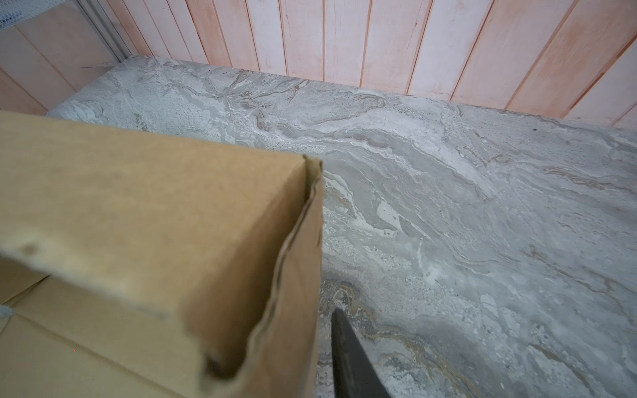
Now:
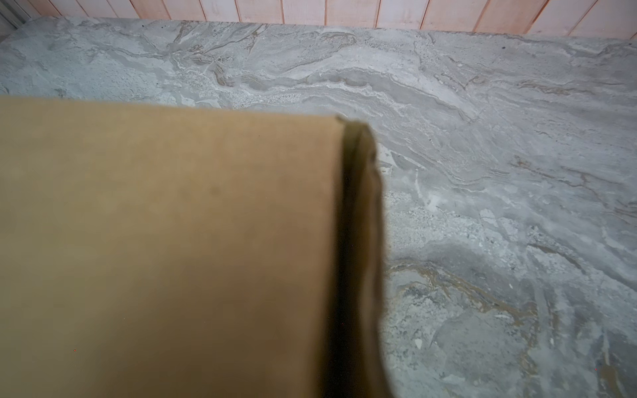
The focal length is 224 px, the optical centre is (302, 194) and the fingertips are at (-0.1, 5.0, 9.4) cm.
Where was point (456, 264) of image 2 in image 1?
[445, 345]
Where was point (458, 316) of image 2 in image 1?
out of view
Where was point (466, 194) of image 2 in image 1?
[468, 274]
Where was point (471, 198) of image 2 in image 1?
[473, 280]
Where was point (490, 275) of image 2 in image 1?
[481, 367]
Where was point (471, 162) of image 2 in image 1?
[480, 242]
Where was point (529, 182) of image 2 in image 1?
[541, 276]
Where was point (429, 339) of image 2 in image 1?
out of view
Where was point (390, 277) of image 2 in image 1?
[375, 342]
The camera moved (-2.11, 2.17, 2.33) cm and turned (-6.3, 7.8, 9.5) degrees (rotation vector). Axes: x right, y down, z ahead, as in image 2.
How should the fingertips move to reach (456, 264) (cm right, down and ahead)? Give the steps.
Match in image 1: (445, 345)
Lens distortion: small
Corrected for the turn = (445, 345) rotated by (6.3, -7.8, -9.5) degrees = (416, 283)
Shift in x = 416 − 456 = -40 px
Pixels from centre = 416 − 302 = 114 px
Depth = (focal length × move right − pixels from centre × move ahead) ÷ shift = (224 × (-2.11) − 114 × 2.33) ÷ (-40) = (-472.64 − 265.62) ÷ (-40) = -738.26 ÷ (-40) = 18.5 cm
Right of the camera ≈ 12.8 cm
Down from the camera ≈ 5.4 cm
From the fingertips = (right, down, depth) − fingertips = (12.8, 5.4, 18.5) − (-0.1, 5.0, 9.4) = (12.9, 0.4, 9.1) cm
Would closing now pinch that exact spot? no
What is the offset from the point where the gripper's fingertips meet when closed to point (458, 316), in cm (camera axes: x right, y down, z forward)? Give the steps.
Match in image 1: out of view, so can't triangulate
Estimated depth ≈ 16.9 cm
Right of the camera ≈ 11.9 cm
Down from the camera ≈ 8.7 cm
From the fingertips = (right, down, depth) − fingertips = (11.9, 8.7, 16.9) − (-0.1, 5.0, 9.4) = (12.0, 3.7, 7.5) cm
Would closing now pinch that exact spot? no
